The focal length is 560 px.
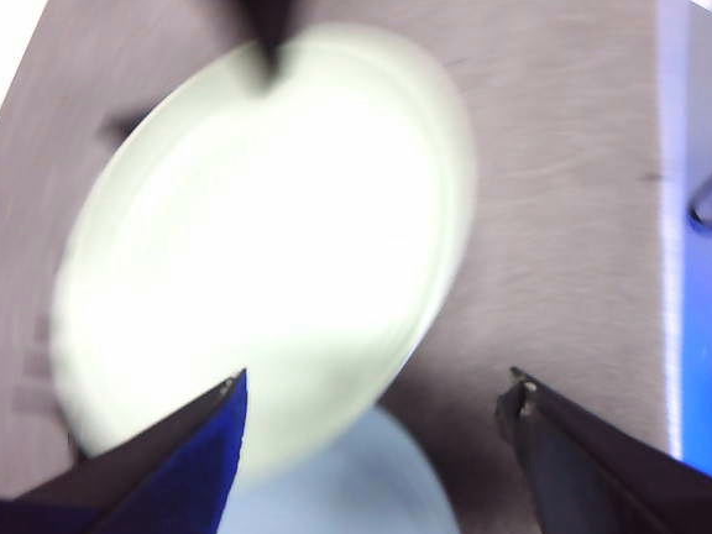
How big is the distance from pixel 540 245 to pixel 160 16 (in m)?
0.51

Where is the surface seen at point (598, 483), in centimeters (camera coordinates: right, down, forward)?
(3.4, 3.0, 7.7)

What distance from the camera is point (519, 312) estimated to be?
0.29 meters

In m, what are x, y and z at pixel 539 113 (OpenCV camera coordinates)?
(0.108, -0.091, 0.328)

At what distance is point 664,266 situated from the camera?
0.26m

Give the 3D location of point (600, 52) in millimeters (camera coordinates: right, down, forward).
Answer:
(141, -124, 323)

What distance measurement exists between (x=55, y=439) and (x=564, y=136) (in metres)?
0.44

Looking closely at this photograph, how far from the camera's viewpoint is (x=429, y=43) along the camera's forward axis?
39.6 centimetres

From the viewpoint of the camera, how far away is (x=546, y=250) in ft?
0.97

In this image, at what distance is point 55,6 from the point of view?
777mm

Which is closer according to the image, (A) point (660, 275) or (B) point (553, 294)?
(A) point (660, 275)

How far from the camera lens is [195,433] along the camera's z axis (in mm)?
90

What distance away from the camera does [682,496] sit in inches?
2.49

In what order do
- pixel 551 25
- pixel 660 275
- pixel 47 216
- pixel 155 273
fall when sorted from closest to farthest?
pixel 660 275, pixel 155 273, pixel 551 25, pixel 47 216

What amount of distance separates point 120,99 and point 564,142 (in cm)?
47.1

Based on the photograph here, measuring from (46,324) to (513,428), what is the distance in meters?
0.53

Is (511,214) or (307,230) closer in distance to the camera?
(307,230)

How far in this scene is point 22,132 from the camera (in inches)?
27.14

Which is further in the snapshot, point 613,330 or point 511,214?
point 511,214

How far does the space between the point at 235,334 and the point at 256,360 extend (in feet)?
0.05

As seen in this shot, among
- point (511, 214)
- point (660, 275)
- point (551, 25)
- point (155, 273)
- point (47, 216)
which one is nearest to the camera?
point (660, 275)

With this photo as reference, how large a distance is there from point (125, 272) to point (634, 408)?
250mm

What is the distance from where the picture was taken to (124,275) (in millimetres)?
284
